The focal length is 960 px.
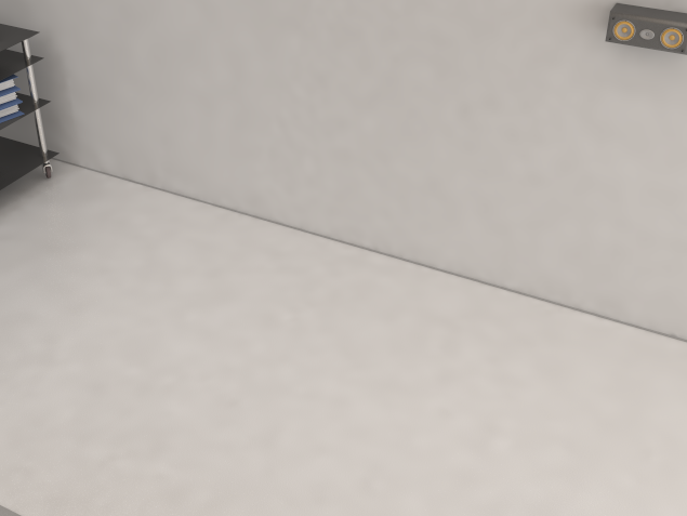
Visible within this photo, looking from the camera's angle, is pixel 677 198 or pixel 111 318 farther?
pixel 111 318

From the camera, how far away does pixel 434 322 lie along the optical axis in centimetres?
432

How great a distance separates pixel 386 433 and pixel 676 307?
1403 millimetres

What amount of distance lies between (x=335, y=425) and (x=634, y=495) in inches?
43.6

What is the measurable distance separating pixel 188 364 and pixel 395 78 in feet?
5.04

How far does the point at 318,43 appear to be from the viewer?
432 cm

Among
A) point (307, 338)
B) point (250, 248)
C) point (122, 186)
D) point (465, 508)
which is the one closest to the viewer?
point (465, 508)

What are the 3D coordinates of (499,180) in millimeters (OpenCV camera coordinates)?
(683, -344, 4256)

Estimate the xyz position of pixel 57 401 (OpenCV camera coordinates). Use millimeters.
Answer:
(-1156, 582, 3854)

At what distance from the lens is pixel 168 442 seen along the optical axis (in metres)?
3.68

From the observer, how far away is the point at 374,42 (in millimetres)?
4182

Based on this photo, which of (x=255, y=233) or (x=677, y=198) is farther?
(x=255, y=233)

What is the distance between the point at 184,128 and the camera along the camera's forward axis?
4.95 m

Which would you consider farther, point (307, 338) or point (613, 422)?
point (307, 338)

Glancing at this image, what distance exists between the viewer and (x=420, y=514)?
3.43 m

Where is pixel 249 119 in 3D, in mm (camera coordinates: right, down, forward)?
(-468, -688, 4724)

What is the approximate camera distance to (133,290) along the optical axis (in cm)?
448

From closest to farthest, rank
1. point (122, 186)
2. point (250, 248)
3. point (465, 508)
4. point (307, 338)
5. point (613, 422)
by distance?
point (465, 508) < point (613, 422) < point (307, 338) < point (250, 248) < point (122, 186)

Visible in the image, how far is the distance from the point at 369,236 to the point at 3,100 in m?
2.04

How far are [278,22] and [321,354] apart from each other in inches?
60.0

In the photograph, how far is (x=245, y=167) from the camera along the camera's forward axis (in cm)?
490

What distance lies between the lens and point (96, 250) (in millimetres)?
4755

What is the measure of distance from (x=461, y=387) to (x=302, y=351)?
689 millimetres
